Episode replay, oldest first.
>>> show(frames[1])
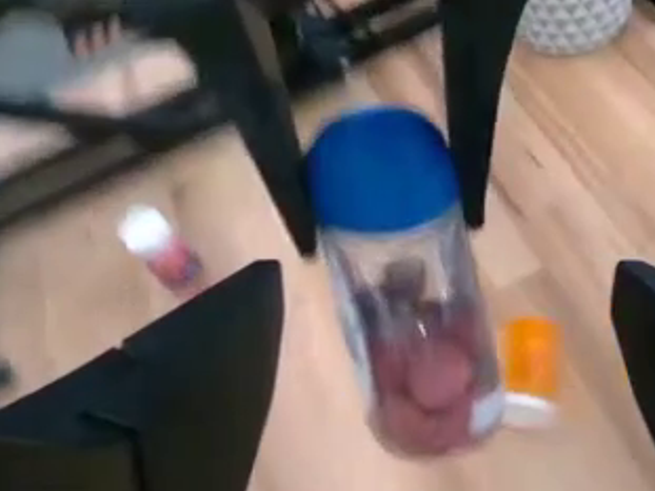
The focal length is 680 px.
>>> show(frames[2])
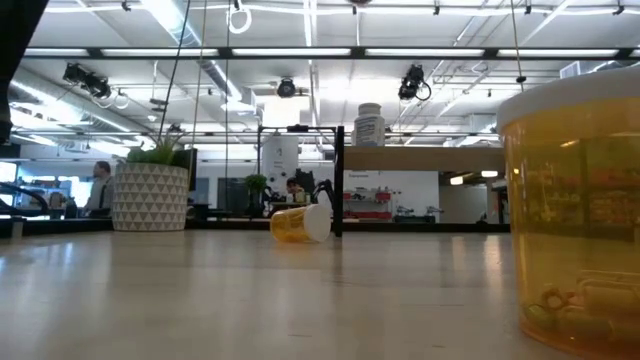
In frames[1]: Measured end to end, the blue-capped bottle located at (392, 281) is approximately 0.093 m.
